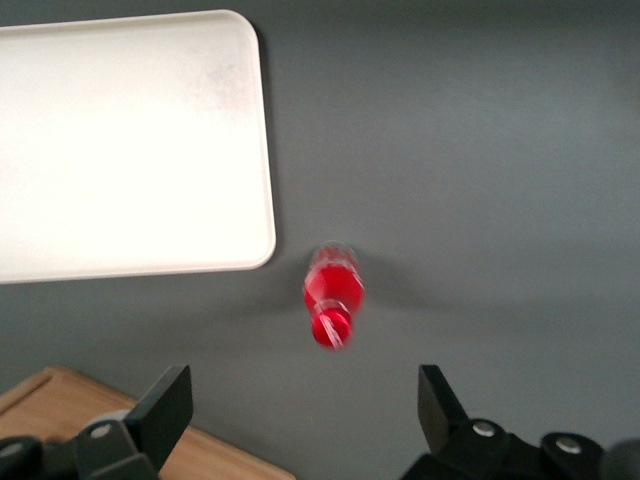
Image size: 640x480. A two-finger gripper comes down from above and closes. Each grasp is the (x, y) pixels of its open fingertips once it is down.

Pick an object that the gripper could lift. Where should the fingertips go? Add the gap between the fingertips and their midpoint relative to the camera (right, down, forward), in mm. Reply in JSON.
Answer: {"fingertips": [[297, 275], [372, 340]], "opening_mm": 74, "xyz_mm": [8, 49, 281]}

